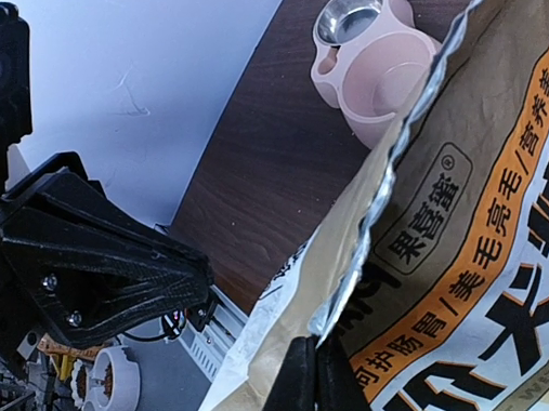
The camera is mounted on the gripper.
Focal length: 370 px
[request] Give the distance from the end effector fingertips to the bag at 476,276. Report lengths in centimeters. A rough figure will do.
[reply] 5
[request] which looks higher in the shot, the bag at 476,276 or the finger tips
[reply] the bag at 476,276
